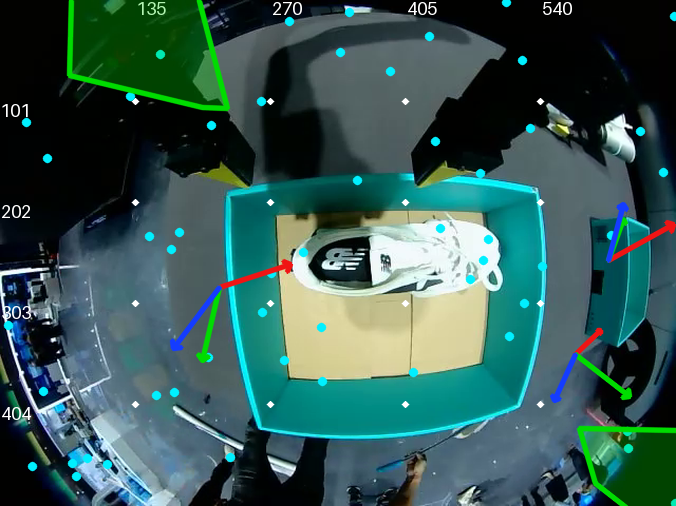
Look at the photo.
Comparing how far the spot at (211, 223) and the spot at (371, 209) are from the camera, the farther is the spot at (211, 223).
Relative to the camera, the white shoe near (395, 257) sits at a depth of twenty-four centimetres.
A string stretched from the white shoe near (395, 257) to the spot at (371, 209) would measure eleven centimetres.
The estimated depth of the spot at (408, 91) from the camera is thirty-one centimetres.
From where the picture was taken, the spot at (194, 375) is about forty centimetres away.
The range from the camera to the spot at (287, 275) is thirty-five centimetres.
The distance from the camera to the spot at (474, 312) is thirty-two centimetres.
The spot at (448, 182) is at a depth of nineteen centimetres.
